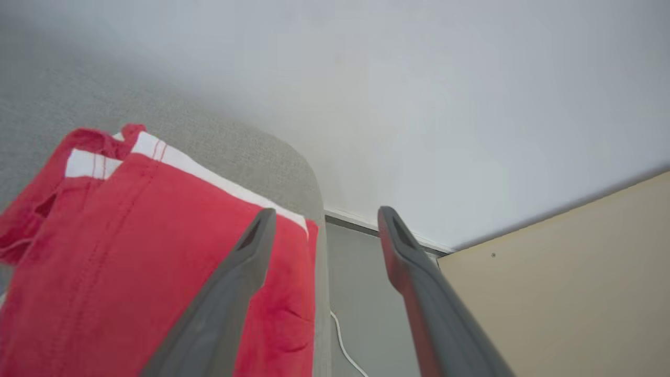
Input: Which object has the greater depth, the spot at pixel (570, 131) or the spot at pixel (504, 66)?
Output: The spot at pixel (570, 131).
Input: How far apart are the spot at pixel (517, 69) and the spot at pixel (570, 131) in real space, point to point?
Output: 22.4 centimetres.
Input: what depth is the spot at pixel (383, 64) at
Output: 37.5 centimetres.
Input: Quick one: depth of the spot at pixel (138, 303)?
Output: 14.9 centimetres.
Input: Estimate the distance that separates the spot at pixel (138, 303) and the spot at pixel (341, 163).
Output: 42.7 centimetres.
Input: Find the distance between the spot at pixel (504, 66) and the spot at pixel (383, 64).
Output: 19.5 centimetres.
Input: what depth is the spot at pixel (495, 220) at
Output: 76.2 centimetres.
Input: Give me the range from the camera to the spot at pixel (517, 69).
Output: 39.4 centimetres.
